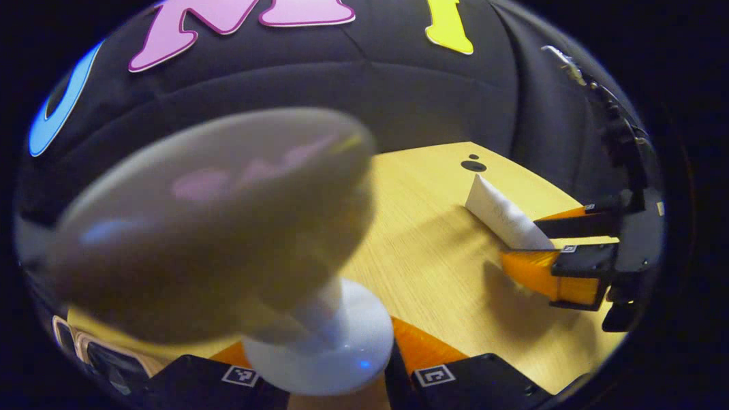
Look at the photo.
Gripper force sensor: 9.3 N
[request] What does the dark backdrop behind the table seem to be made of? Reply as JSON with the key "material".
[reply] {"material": "fabric"}
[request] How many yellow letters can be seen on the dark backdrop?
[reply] There is one yellow letter on the backdrop.
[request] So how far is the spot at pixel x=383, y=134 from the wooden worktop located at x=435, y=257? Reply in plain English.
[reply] Roughly 0.324 m.
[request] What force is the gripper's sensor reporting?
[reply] The gripper's force sensor reports 9.3 N.
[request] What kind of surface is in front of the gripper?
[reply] A light wooden tabletop
